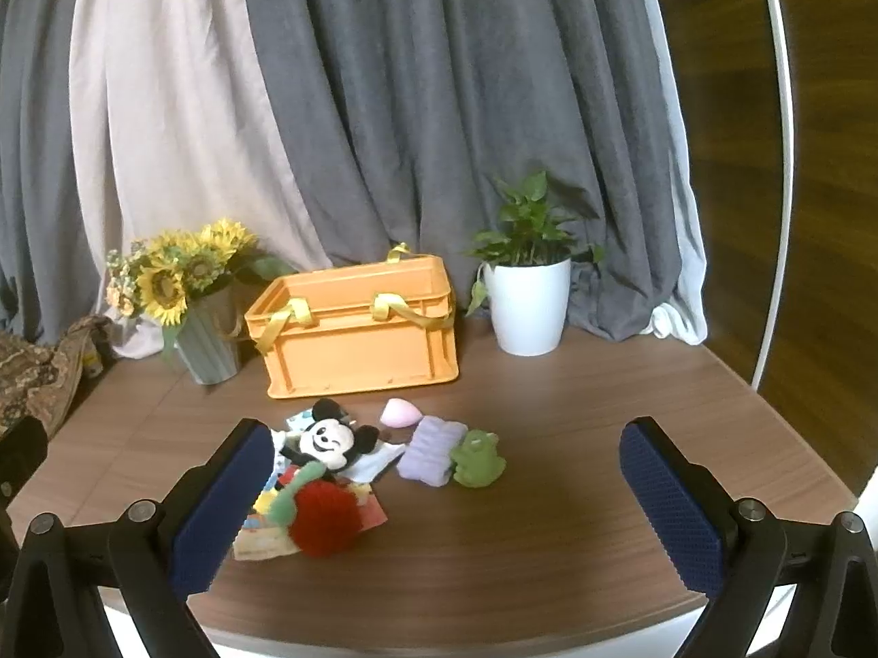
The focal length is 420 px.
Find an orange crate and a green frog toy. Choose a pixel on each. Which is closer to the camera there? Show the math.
Orange crate: pixel (362, 327), depth ≈ 55.3 cm
Green frog toy: pixel (479, 465), depth ≈ 39.3 cm
Comparison: 39.3 < 55.3
Closer: green frog toy
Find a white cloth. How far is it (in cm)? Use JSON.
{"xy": [176, 140], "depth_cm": 61.4}
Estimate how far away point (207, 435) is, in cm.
50.3
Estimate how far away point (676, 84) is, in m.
0.545
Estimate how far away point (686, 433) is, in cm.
43.1
